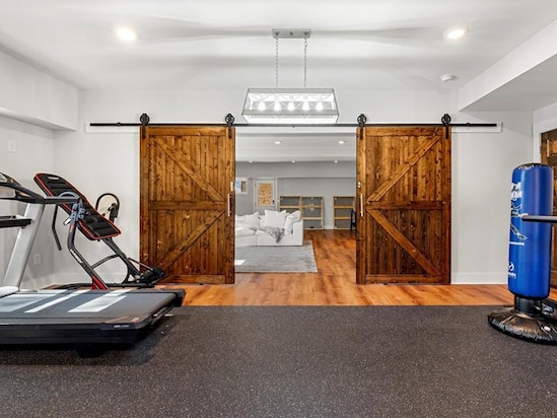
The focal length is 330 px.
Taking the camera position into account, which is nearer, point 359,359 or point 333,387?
point 333,387

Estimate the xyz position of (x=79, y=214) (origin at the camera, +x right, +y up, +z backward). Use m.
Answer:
(-1.95, -0.05, -3.21)

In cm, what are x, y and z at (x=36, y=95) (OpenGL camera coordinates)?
(-259, 121, -348)

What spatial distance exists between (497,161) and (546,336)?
2558 millimetres

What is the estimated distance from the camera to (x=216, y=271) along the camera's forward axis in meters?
4.15

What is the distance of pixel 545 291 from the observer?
2.46m

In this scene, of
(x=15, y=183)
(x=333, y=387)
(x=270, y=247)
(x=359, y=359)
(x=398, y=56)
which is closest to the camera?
(x=333, y=387)

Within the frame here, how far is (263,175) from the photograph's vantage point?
1210 centimetres

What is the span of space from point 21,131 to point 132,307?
2.74 meters

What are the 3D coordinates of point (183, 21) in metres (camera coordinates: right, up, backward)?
(-0.75, 1.46, -2.59)

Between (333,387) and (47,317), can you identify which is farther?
(47,317)

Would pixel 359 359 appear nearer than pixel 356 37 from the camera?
Yes

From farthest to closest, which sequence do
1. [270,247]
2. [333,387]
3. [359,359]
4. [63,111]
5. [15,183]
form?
[270,247]
[63,111]
[15,183]
[359,359]
[333,387]

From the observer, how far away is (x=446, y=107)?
4184 mm

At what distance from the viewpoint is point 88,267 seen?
313cm

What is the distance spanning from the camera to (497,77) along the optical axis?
3366mm

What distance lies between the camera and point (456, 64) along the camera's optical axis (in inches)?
135

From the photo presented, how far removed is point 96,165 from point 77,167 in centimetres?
25

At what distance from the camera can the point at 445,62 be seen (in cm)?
339

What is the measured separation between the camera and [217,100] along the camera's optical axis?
13.7 ft

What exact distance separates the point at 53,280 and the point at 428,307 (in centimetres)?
433

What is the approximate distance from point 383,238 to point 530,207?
5.99ft

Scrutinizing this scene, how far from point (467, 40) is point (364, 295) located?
2.58m
